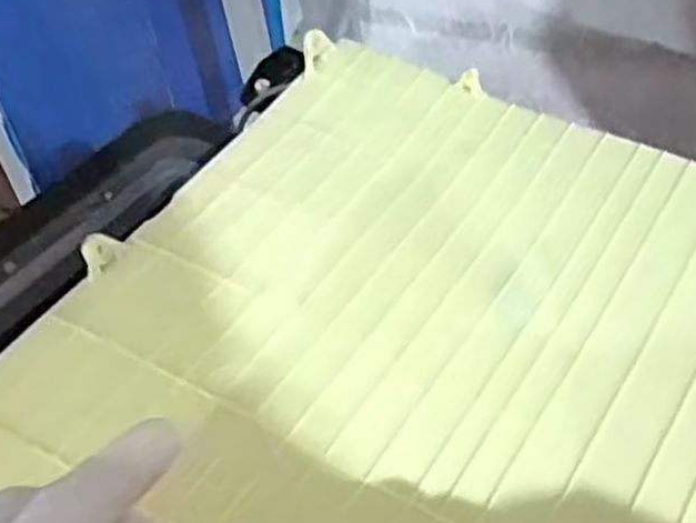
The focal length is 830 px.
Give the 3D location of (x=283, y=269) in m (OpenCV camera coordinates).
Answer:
(-0.038, 0.006, 0.525)

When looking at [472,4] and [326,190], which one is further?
[472,4]

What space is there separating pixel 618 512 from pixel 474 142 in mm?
294

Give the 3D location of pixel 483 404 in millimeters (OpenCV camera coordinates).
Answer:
(75, 80, 455)

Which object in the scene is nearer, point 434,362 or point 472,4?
point 434,362

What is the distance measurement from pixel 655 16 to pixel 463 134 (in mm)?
1340

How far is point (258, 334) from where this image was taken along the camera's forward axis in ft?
1.627

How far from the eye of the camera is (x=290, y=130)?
618 millimetres

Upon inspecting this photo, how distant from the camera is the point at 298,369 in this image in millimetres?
478

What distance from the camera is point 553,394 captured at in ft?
1.493

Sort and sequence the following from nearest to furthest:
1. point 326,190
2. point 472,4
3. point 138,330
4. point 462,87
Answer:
point 138,330, point 326,190, point 462,87, point 472,4

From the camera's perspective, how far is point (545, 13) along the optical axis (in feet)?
5.633

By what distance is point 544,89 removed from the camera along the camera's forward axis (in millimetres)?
1745

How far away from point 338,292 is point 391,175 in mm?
106

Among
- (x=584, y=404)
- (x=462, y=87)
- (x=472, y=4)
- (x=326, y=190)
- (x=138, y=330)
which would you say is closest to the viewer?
(x=584, y=404)

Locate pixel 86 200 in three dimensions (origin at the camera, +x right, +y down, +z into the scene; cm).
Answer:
(-17.7, -3.9, 62.8)

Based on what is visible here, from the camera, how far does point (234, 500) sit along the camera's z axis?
0.429 metres

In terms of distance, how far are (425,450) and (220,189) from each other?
0.242 meters

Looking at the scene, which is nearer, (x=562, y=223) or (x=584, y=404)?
(x=584, y=404)

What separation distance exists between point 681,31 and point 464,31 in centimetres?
44.8

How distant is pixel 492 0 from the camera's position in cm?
174.4

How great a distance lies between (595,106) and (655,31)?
0.229 metres

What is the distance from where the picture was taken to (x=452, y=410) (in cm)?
45.4
